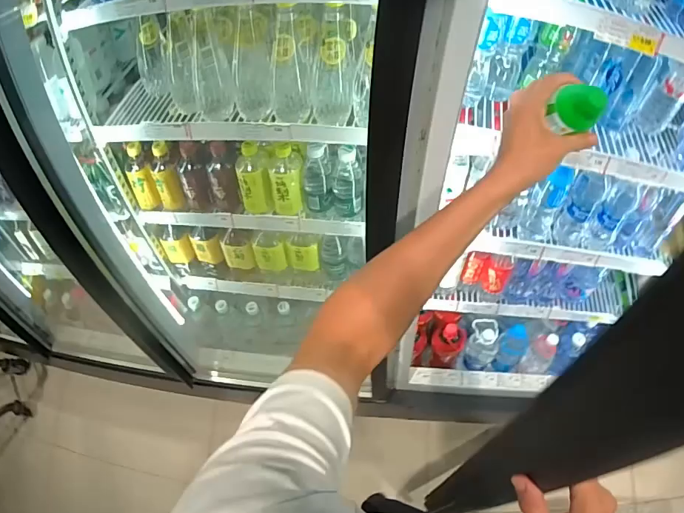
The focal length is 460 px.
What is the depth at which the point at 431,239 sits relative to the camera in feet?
1.404

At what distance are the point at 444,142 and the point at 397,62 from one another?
0.536ft

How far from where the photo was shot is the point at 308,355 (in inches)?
15.48

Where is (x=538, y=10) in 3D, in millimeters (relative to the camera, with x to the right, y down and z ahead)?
(223, -326, 486)

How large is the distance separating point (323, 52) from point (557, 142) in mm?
382

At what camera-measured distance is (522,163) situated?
429mm

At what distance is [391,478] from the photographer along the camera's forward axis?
1.593 metres

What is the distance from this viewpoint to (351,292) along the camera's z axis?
41.6 cm

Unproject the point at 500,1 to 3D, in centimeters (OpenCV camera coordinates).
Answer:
(17.5, -33.5, 49.8)

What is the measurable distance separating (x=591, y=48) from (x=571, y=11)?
236 mm

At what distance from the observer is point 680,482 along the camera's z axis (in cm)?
136.3

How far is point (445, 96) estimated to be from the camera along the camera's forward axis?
47.9cm

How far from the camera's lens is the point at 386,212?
0.585m

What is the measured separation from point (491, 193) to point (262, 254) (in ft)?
2.523

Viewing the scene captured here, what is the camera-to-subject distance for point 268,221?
983 mm

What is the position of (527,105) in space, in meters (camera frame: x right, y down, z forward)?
(0.186, -0.164, 0.435)

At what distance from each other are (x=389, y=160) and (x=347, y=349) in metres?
0.226
